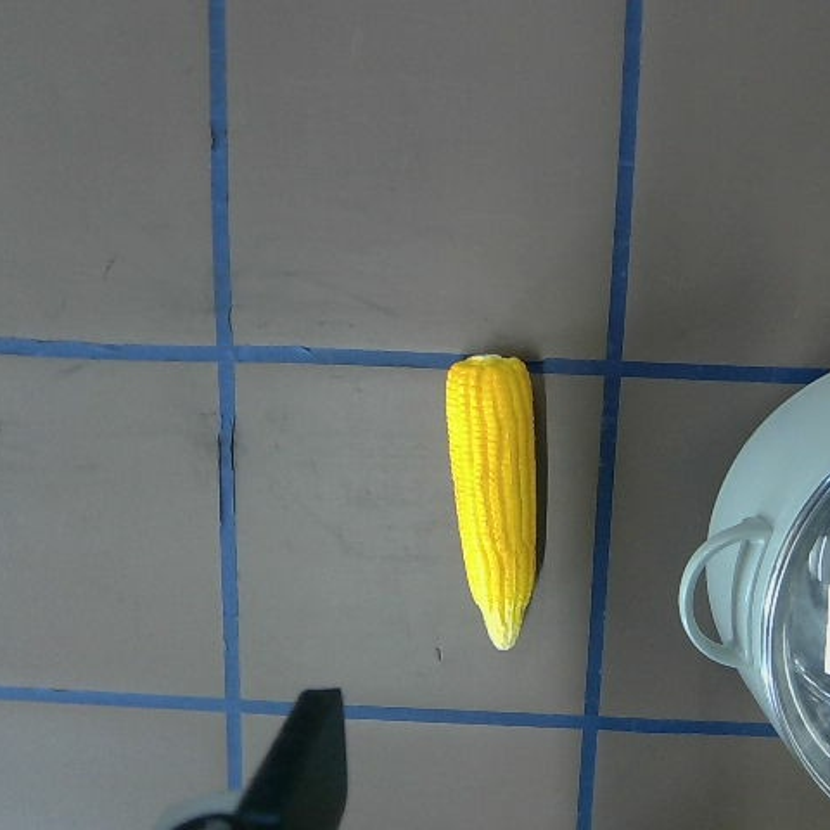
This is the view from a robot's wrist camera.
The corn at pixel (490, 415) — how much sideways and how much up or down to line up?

About 0.029 metres left and 0.027 metres up.

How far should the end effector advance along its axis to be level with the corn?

0.296 metres more.

